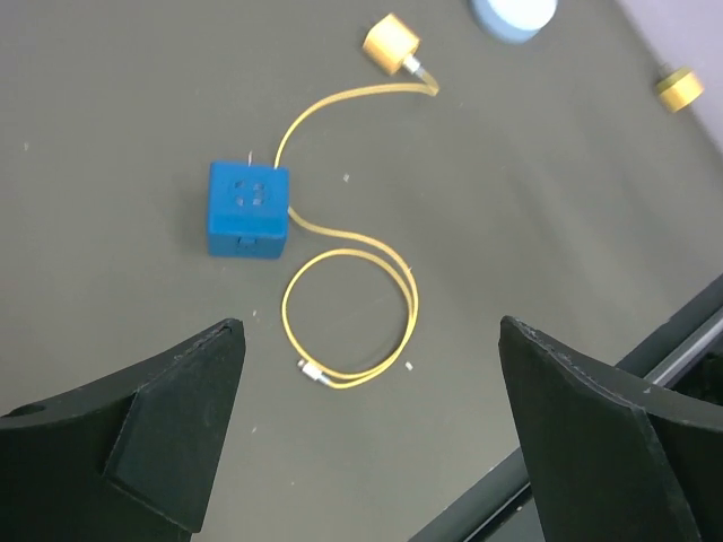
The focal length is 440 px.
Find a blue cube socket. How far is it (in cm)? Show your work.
Pixel: (246, 223)
Edge pixels: (246, 256), (249, 165)
Span in pixels = √((249 − 246)² + (256 − 165)²) = 91 px
True span ≈ 7.4 cm
Depth = focal length × true span / span in pixels = 440 × 7.4 / 91 = 35.8 cm
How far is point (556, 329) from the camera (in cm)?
45.2
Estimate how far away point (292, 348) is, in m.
0.37
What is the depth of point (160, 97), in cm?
39.3
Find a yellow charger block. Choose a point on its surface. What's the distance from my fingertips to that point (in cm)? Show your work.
Where the fingertips would meet: pixel (370, 328), depth ≈ 14.9 cm
Yellow charger block: pixel (390, 42), depth ≈ 45.2 cm
Forward = object depth − fingertip depth = 45.2 − 14.9 = 30.3 cm
Right of the fingertips ≈ 2.3 cm
Down from the fingertips ≈ -25.6 cm
Total distance = √(forward² + right² + down²) = √(30.3² + 2.3² + (-25.6)²) = 39.7 cm
